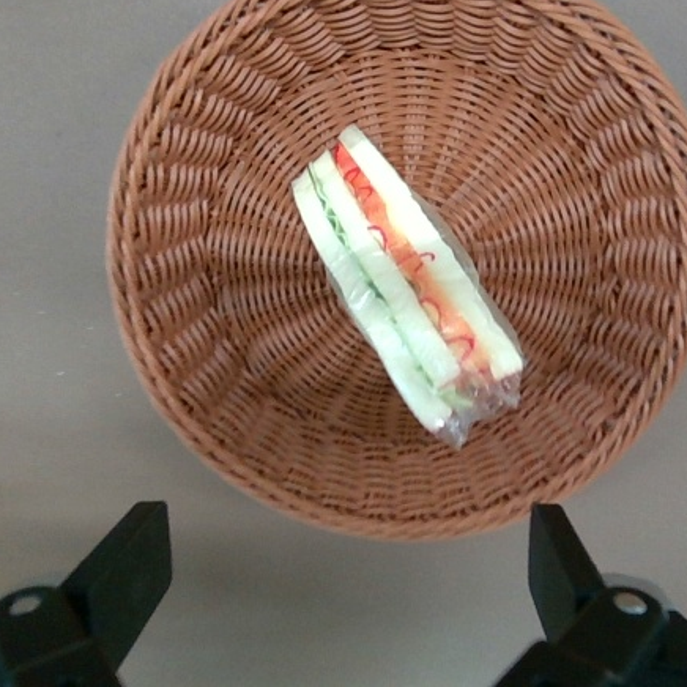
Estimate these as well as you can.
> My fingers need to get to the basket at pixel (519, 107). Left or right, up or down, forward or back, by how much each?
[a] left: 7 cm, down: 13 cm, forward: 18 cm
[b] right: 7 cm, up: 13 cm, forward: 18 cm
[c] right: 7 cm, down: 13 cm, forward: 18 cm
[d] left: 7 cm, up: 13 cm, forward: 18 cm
b
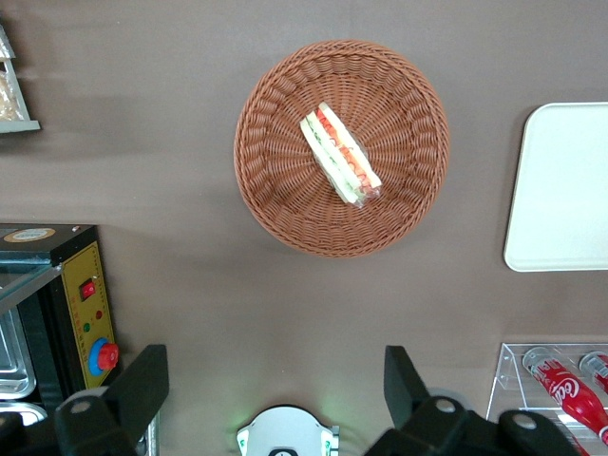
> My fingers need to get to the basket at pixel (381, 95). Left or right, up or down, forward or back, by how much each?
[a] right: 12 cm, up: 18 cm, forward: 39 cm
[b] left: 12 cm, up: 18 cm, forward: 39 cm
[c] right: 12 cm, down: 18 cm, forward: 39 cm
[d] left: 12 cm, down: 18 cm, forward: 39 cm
a
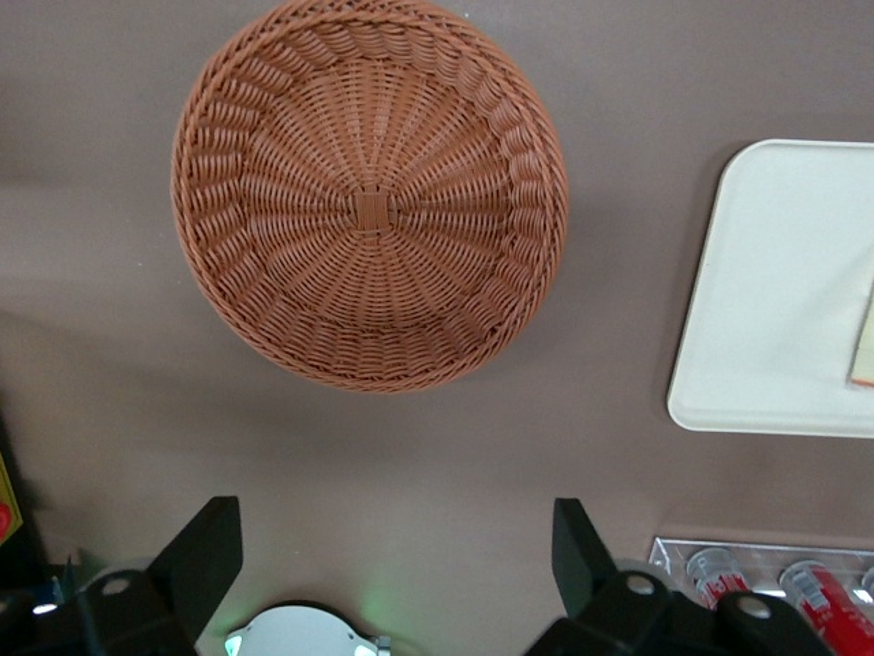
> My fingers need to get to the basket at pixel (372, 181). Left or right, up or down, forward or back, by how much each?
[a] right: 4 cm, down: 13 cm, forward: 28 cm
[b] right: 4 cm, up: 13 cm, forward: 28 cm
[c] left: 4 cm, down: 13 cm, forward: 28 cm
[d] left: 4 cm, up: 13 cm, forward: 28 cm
d
